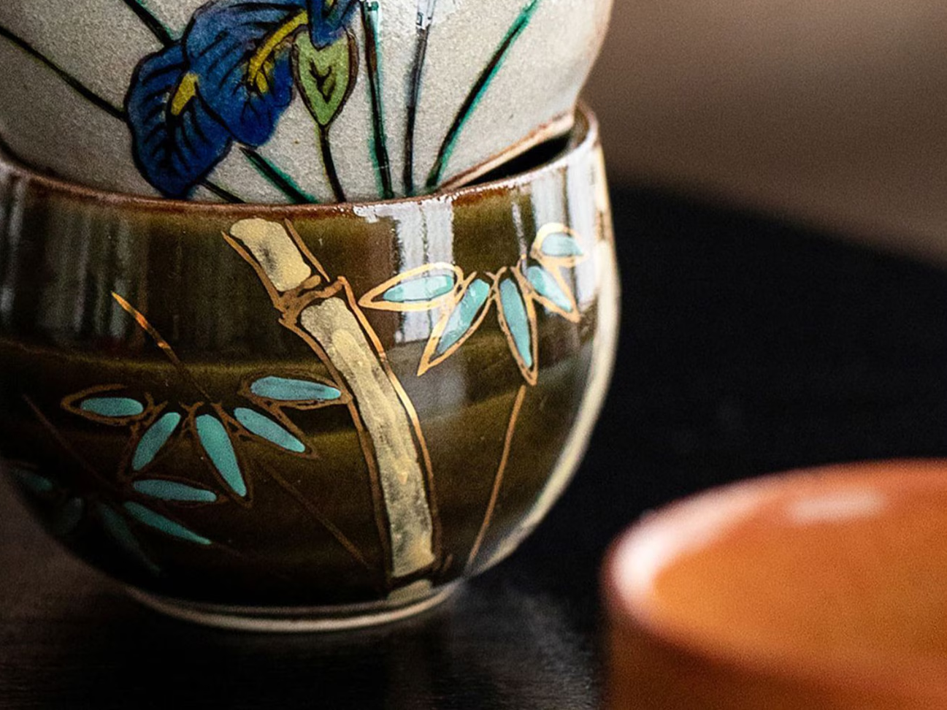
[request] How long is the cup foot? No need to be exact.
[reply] Roughly 3 centimetres.
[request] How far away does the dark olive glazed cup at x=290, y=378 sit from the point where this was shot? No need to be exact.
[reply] Roughly 26 centimetres.
